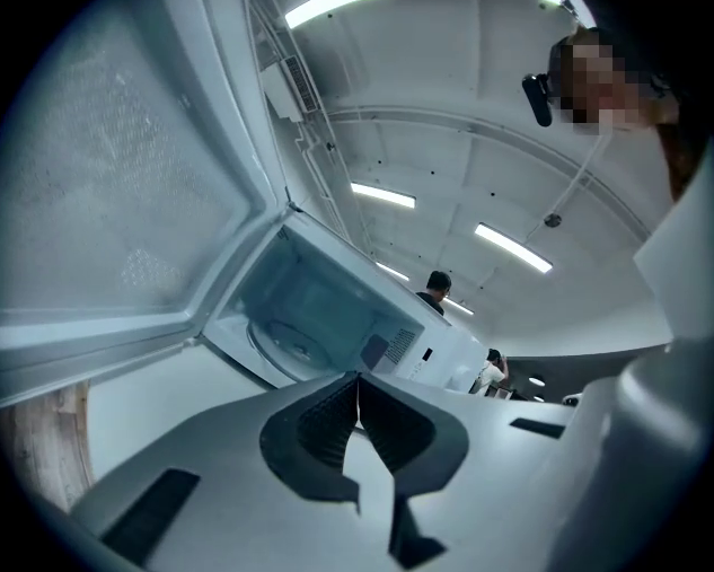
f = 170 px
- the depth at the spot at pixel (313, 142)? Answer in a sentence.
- The image puts the spot at pixel (313, 142) at a depth of 2.40m.
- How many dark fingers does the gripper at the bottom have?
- The gripper has two dark fingers.
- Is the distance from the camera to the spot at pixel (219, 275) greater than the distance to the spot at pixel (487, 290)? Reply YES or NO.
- NO
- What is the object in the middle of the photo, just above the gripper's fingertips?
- It is a white microwave.
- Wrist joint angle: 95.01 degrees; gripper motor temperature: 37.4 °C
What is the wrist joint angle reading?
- The wrist joint angle is 95.01 degrees.
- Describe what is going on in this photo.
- A gripper with dark, ridged fingers is in front of a white appliance with its door wide open, showing an empty interior. The view is tilted and curved by a wide-angle lens. Behind it is a room with a pale ceiling, long bright lights and a few people.
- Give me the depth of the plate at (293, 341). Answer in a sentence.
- Relative to the camera, the plate at (293, 341) sits at a depth of 0.36m.
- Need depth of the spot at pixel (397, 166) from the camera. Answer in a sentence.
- Relative to the camera, the spot at pixel (397, 166) sits at a depth of 2.68m.
